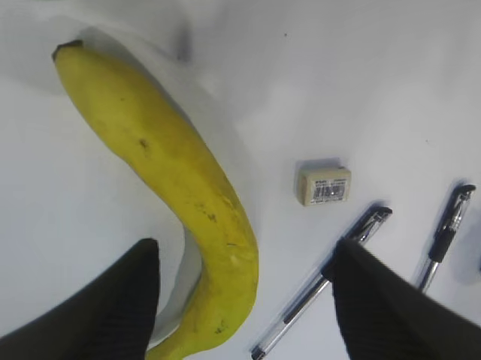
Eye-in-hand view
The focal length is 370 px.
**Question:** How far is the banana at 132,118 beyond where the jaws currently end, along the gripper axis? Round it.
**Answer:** 5cm along the approach axis.

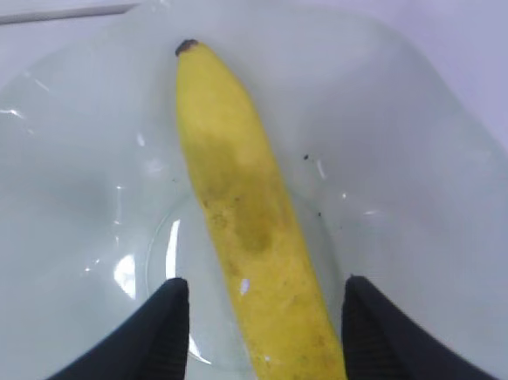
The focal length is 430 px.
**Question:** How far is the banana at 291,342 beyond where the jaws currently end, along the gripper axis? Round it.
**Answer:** 3cm along the approach axis.

